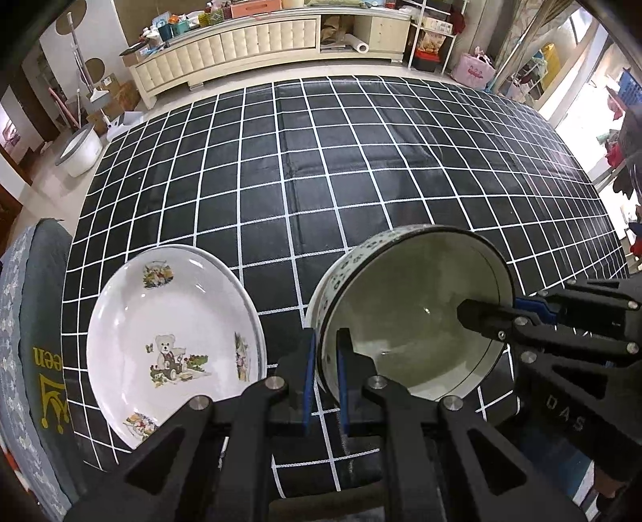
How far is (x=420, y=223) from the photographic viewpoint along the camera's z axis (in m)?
0.25

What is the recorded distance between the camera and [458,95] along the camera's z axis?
0.37m

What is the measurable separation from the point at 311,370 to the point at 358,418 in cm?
2.6

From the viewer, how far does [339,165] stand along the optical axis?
0.27 m

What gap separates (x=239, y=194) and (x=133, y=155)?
25.0cm

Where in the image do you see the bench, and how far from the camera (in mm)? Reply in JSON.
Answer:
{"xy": [361, 169], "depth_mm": 270}

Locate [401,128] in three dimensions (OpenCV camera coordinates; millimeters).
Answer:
(112, -204, 303)

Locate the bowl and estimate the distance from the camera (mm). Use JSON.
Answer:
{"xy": [413, 317], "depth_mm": 136}

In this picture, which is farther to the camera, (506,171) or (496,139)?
(496,139)

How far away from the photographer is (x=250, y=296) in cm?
21.5

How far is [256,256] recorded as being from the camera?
0.749 feet

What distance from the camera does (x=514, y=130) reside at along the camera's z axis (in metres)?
0.34

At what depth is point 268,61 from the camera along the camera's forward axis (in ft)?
3.47

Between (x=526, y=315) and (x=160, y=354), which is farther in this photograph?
(x=160, y=354)

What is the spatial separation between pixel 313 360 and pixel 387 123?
1.120ft

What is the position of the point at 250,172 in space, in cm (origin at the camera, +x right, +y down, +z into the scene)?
(-8.7, -11.3, 26.5)

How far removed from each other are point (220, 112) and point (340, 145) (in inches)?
8.48

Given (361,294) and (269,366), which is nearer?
(361,294)

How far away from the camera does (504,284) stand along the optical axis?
10.6cm

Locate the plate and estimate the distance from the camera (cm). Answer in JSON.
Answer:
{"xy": [173, 341], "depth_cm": 17.4}
